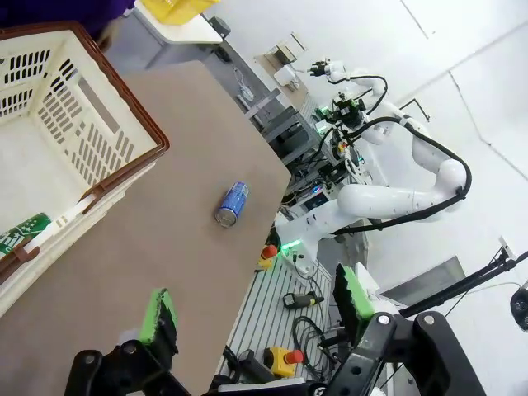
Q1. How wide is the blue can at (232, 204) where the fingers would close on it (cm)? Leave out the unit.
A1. 5.6

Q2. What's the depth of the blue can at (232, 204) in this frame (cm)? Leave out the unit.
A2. 70.0

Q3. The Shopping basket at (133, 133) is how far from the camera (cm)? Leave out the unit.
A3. 36.7

